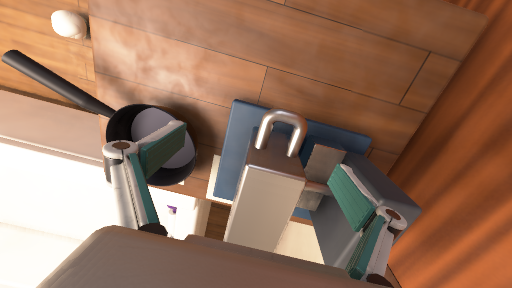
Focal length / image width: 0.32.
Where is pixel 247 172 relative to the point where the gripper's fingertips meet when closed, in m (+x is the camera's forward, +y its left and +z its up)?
(0.010, 0.013, -0.019)

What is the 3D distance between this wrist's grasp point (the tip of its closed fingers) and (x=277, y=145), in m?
0.074

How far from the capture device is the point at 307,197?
299 millimetres

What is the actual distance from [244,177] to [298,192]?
0.059 metres

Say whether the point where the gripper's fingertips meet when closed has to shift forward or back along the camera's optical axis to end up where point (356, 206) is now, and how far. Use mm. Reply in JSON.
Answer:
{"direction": "back", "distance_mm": 42}

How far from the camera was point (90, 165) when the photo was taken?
2.486ft

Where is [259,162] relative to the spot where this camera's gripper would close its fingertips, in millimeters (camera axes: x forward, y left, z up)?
(15, 1, -10)

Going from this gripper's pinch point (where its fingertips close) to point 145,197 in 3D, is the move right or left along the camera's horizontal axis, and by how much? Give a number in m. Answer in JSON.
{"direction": "left", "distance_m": 0.053}

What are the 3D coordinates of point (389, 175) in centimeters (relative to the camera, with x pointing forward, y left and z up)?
(43.0, -32.0, -7.5)

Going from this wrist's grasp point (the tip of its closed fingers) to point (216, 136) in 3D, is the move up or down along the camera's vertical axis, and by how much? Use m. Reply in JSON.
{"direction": "up", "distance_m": 0.023}

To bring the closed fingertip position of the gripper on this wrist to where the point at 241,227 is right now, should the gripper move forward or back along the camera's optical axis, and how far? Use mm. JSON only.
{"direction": "forward", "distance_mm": 41}

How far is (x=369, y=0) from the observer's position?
0.787 ft

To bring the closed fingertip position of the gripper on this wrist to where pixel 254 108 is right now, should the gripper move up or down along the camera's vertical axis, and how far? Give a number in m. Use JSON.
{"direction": "up", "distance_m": 0.066}

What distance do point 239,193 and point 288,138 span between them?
0.412ft

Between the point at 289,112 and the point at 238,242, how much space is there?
6.70 inches

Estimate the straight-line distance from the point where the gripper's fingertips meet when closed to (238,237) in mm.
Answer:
118

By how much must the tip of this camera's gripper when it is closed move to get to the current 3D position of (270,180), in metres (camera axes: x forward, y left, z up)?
(0.012, -0.011, -0.028)

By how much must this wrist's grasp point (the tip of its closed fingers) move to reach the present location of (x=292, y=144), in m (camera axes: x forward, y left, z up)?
(0.042, -0.039, 0.009)

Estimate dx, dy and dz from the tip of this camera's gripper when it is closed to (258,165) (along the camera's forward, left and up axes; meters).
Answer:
(0.010, 0.002, -0.012)

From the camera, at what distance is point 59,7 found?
1011mm
